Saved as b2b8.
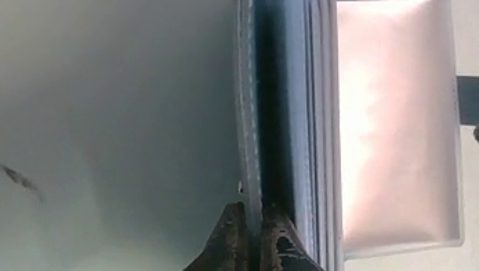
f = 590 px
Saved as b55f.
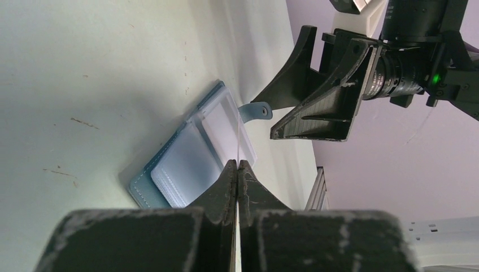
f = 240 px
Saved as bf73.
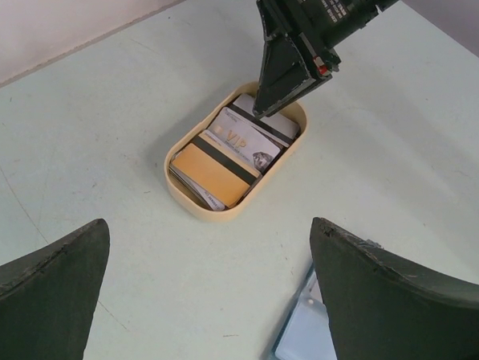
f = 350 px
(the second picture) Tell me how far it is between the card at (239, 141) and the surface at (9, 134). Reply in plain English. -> The distance is about 7.2 inches.
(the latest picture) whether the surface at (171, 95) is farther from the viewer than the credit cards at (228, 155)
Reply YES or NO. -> YES
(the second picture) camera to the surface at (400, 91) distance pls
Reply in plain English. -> Roughly 11.3 inches.
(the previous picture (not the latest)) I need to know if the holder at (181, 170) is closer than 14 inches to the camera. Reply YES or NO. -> YES
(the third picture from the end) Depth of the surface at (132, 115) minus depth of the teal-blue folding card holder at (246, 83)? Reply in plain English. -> Roughly 1.5 inches farther from the camera.
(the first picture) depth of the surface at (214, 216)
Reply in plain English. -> The camera is 7.1 inches from the surface at (214, 216).
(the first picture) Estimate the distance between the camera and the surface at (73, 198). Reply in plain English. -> I'd estimate 5.7 inches.
